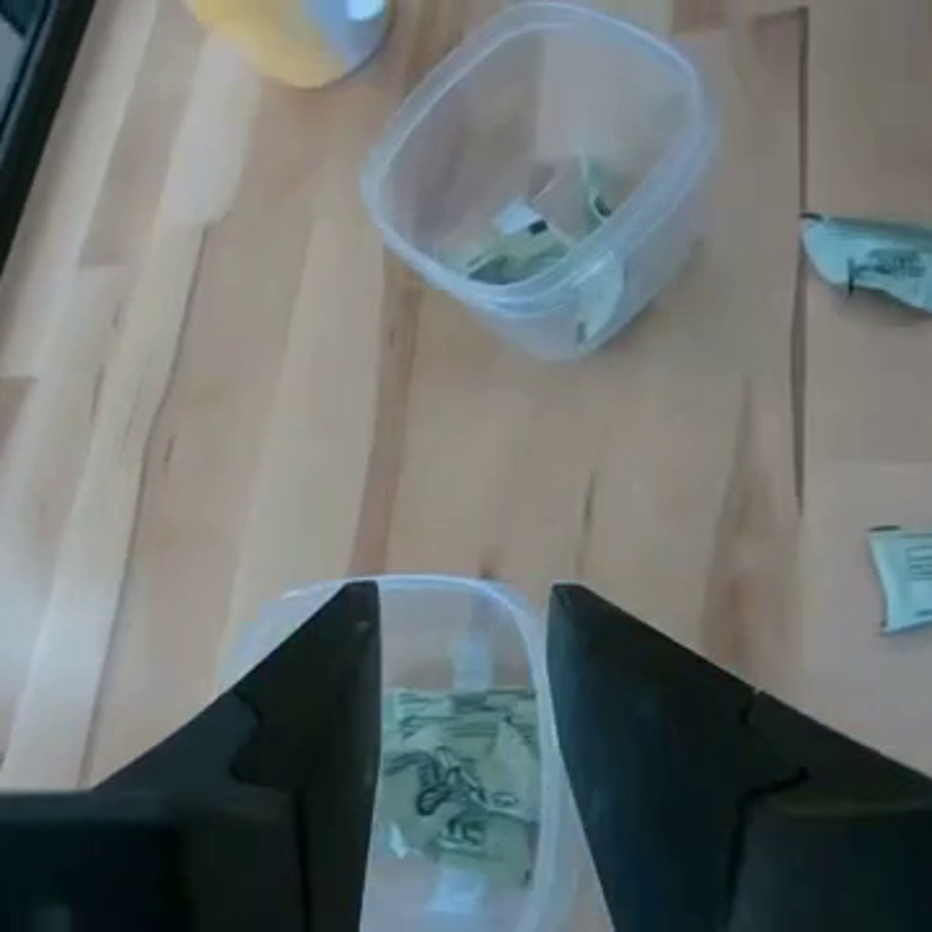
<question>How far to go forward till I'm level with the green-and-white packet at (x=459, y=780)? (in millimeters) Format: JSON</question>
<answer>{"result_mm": 76}</answer>
